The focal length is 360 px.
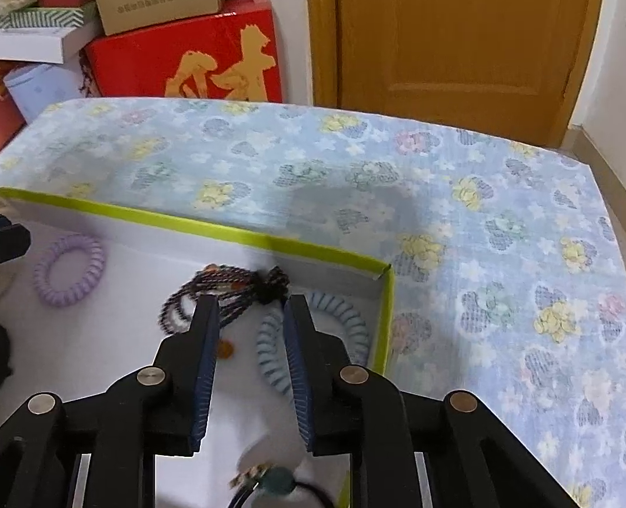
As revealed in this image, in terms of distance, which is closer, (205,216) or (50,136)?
(205,216)

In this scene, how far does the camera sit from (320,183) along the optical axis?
0.236 meters

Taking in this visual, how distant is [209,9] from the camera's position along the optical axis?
0.550 m

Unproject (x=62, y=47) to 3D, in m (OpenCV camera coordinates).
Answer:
(-0.434, -0.364, 0.450)

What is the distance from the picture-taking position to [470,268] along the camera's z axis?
196mm

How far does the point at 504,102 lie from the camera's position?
2.995 ft

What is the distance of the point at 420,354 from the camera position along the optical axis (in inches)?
6.61

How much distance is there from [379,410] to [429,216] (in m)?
0.167

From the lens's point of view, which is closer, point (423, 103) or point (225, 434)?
point (225, 434)

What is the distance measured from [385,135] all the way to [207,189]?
14.0 centimetres

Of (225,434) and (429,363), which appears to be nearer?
(225,434)

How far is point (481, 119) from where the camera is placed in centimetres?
95.9

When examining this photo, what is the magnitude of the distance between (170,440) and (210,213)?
0.173 metres

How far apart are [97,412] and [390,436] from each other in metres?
0.063

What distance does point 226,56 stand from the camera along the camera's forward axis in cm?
62.8

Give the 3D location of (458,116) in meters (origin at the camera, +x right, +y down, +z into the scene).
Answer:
(0.439, -0.383, 0.948)

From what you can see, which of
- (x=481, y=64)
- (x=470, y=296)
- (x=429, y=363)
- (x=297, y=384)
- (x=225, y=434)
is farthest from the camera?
(x=481, y=64)

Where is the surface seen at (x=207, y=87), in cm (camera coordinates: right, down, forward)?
(-21.4, -34.8, 67.8)

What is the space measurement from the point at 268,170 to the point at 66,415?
0.680ft

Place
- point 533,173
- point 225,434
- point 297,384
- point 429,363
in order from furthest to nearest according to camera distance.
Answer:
point 533,173 > point 429,363 > point 225,434 > point 297,384

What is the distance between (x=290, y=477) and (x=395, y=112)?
0.958 meters

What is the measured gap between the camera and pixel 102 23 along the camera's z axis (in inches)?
20.31

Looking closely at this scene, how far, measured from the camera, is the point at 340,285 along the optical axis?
0.174 meters
